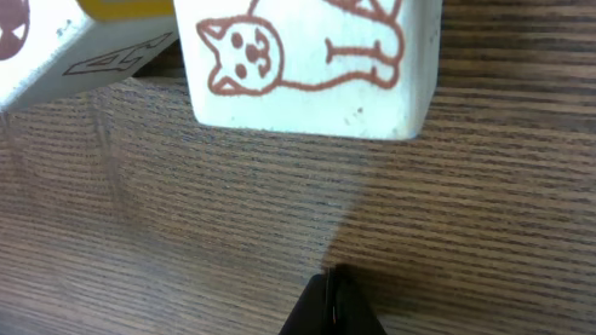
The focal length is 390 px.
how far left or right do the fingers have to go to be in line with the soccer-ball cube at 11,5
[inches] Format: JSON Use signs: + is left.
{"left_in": 1.8}
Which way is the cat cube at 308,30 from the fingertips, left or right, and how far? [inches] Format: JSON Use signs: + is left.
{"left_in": 0.1}
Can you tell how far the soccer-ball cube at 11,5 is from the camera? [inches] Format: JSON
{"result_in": 2.2}
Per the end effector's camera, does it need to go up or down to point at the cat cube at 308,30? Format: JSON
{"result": "up"}
